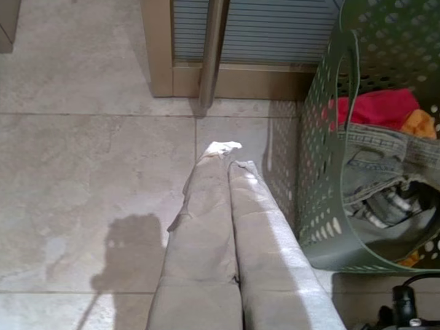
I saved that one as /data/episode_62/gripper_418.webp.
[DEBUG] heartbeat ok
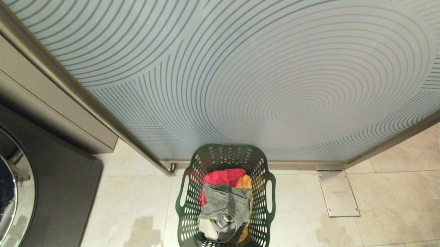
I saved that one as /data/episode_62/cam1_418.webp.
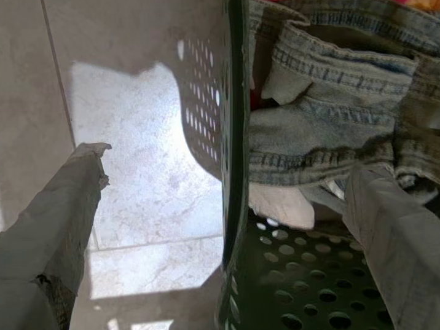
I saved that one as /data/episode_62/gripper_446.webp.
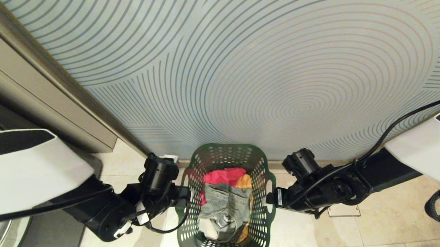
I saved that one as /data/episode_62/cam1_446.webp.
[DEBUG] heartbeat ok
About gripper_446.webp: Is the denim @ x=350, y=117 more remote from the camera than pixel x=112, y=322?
No.
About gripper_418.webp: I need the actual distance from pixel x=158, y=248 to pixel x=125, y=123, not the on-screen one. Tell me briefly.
The vector from pixel x=158, y=248 to pixel x=125, y=123 has a length of 269 millimeters.
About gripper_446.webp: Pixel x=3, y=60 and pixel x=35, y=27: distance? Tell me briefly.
As the crow flies, pixel x=3, y=60 to pixel x=35, y=27 is 56 millimeters.
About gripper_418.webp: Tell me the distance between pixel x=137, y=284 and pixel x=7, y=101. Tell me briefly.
Pixel x=7, y=101 lies at a distance from pixel x=137, y=284 of about 476 millimeters.
